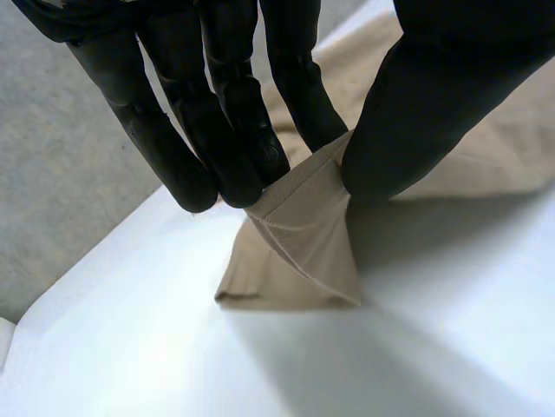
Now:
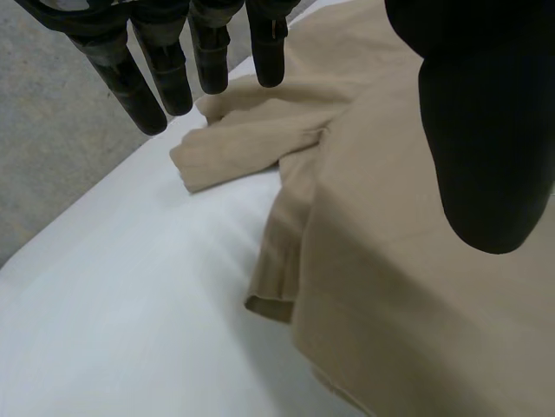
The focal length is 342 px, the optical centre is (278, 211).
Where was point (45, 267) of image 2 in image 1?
[62, 315]
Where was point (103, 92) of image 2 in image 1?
[118, 145]
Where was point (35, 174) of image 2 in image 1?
[55, 224]
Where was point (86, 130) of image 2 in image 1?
[102, 181]
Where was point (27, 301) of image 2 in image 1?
[43, 350]
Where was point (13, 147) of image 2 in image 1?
[36, 200]
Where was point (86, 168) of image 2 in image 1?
[102, 216]
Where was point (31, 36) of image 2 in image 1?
[54, 100]
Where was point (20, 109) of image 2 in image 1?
[43, 166]
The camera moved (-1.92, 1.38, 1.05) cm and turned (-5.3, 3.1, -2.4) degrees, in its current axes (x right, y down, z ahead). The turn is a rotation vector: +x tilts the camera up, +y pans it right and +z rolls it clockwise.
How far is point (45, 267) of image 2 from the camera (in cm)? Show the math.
Match in image 1: (62, 315)
Lens distortion: small
With the camera's turn undone = (62, 315) rotated by (5.3, -3.1, 2.4) degrees = (37, 275)
Shift in x = 37 - 45 = -8 px, too small to triangulate
Depth ~ 48.6 cm
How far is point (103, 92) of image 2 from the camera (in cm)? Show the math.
Match in image 1: (118, 145)
Lens distortion: small
With the camera's turn undone = (118, 145) rotated by (5.3, -3.1, 2.4) degrees = (94, 102)
Shift in y = 102 - 92 = 10 px
Pixels from centre = 102 - 211 = -109 px
Depth = (focal length * move down - pixels from centre * move ahead) / shift = (342 * 1.38 - (-109) * 1.05) / 10 = (471.96 - (-114.45)) / 10 = 586.41 / 10 = 58.6 cm
